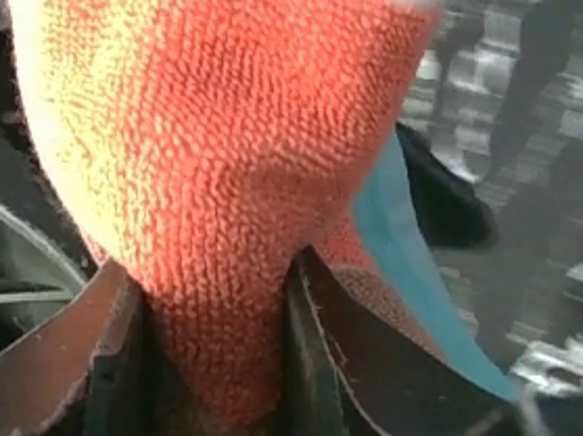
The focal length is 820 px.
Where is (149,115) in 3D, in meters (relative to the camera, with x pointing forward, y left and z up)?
(0.096, 0.017, 0.012)

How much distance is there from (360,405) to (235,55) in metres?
0.043

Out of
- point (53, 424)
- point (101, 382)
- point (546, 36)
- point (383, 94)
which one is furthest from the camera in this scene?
point (546, 36)

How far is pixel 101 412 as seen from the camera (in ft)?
0.253

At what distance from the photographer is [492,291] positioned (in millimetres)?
419

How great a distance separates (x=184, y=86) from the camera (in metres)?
0.095

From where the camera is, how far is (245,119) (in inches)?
3.79

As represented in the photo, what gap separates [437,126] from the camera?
468 millimetres

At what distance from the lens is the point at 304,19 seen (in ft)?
0.316

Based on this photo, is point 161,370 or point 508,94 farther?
point 508,94

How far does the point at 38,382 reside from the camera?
80mm

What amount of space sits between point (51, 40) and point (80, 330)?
0.116 ft

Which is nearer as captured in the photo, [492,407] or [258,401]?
[492,407]

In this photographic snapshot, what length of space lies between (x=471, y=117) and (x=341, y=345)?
0.372 m

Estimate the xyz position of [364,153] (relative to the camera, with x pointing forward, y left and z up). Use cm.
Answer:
(10.5, -0.9, 0.8)

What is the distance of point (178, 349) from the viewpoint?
112 mm

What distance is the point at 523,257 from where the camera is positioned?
40.6 cm

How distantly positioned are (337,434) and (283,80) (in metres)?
0.047

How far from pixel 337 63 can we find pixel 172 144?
22 millimetres

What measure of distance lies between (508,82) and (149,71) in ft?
1.196

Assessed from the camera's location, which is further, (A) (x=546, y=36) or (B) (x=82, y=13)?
(A) (x=546, y=36)

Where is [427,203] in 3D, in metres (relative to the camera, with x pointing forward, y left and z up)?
(0.206, -0.033, 0.004)

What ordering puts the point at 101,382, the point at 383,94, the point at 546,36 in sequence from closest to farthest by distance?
the point at 101,382 → the point at 383,94 → the point at 546,36
